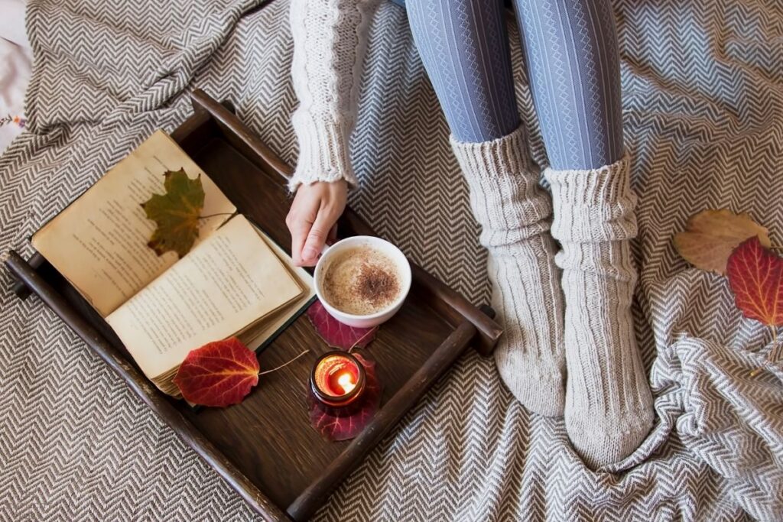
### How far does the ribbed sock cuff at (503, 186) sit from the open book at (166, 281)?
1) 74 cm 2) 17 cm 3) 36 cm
3

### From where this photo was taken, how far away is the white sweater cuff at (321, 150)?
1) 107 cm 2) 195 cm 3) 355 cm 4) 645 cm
1

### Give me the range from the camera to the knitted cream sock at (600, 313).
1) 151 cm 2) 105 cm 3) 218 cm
2

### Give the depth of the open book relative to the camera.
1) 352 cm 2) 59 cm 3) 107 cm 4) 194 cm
3

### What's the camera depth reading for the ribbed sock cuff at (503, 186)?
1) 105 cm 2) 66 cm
1

